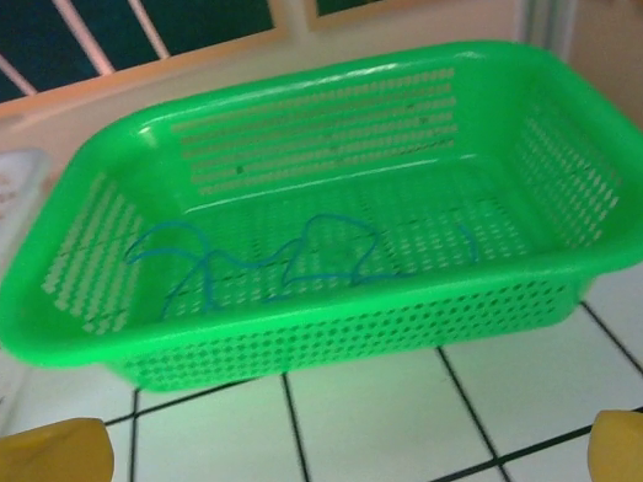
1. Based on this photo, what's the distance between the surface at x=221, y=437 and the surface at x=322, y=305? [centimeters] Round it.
roughly 13 cm
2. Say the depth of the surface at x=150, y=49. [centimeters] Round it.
roughly 46 cm
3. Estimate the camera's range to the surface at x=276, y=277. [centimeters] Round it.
roughly 37 cm
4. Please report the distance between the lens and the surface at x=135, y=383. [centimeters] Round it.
roughly 29 cm
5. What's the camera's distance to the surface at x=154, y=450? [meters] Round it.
roughly 0.29 m
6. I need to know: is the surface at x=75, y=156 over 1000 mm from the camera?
nope
